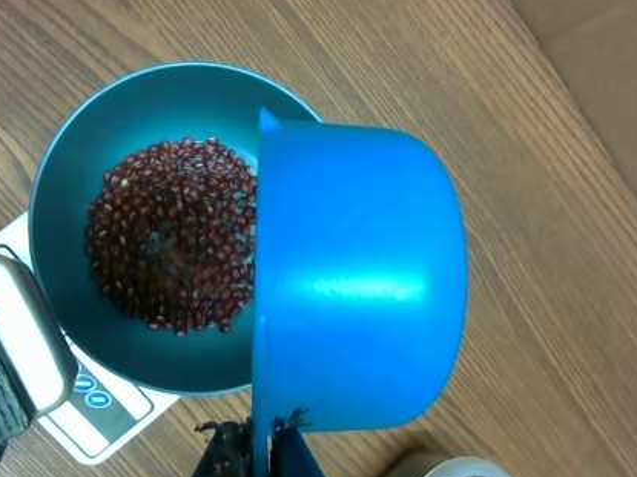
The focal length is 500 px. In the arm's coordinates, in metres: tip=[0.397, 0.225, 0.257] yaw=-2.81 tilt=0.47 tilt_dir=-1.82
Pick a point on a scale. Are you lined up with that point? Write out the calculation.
Scale: pixel (112, 407)
Going straight down, the gripper lands at: (176, 309)
Error right in the image ≈ -0.040 m
Error up in the image ≈ -0.066 m
Image right, in the arm's axes = (cos(yaw), sin(yaw)) = (cos(-2.81), sin(-2.81)) = (-0.946, -0.326)
Image up, in the arm's axes = (-sin(yaw), cos(yaw)) = (0.326, -0.946)
Move = error right * image right + error up * image up = -0.040 * (-0.946, -0.326) + (-0.066) * (0.326, -0.946) = (0.016, 0.075) m
New position = tip + move = (0.397, 0.225) + (0.016, 0.075) = (0.413, 0.300) m
Distance to move = sqrt(0.016^2 + 0.075^2) = 0.077 m
Lined up (within 0.02 m)? 0.077 >= 0.02, so no
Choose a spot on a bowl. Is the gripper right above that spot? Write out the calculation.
Bowl: pixel (177, 100)
Going straight down, the gripper lands at: (176, 309)
Error right in the image ≈ -0.003 m
Error up in the image ≈ 0.118 m
Image right, in the arm's axes = (cos(yaw), sin(yaw)) = (cos(-2.81), sin(-2.81)) = (-0.946, -0.326)
Image up, in the arm's axes = (-sin(yaw), cos(yaw)) = (0.326, -0.946)
Move = error right * image right + error up * image up = -0.003 * (-0.946, -0.326) + 0.118 * (0.326, -0.946) = (0.041, -0.111) m
New position = tip + move = (0.397, 0.225) + (0.041, -0.111) = (0.438, 0.114) m
Distance to move = sqrt(0.041^2 + (-0.111)^2) = 0.118 m
Lined up (within 0.02 m)? 0.118 >= 0.02, so no
